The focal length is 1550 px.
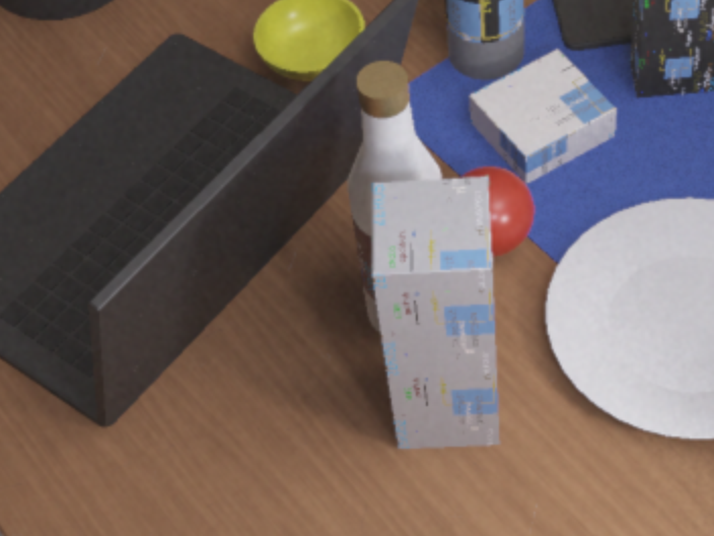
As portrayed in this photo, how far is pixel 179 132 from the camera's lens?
120.0cm

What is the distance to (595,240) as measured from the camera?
1.094 m

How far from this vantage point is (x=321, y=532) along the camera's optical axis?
3.269ft

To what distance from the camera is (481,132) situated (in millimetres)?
1180

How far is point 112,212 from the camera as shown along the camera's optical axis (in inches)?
45.59

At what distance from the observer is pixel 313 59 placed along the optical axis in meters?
1.244

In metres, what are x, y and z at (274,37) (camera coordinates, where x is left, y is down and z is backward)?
(0.066, -0.184, -1.252)

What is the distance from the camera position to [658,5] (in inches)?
43.76

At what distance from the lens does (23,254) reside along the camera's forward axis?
114.3cm

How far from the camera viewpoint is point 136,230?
114.7 centimetres
